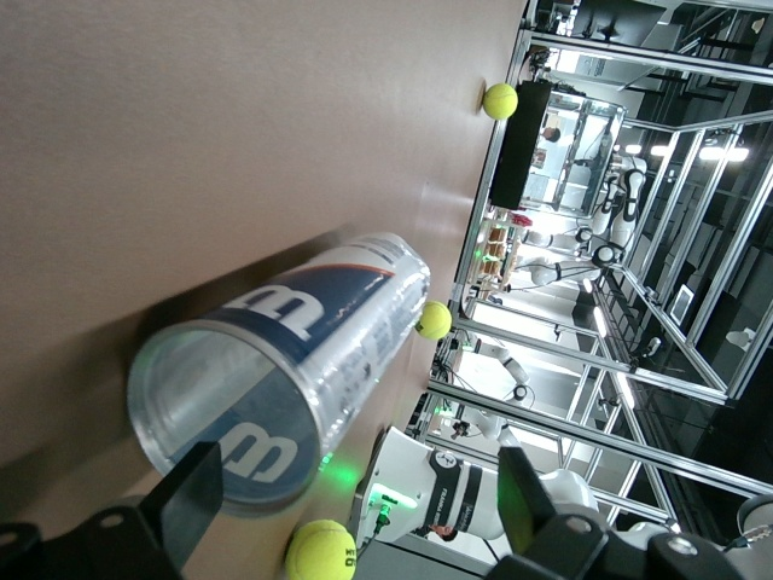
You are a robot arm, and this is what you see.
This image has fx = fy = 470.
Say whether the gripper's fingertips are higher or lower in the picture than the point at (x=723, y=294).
lower
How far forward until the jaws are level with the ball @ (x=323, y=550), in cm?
24.2
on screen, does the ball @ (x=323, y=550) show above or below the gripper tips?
below
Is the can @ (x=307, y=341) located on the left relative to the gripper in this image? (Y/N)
Y
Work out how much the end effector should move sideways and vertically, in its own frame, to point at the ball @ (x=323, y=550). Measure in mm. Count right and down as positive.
-51, 191
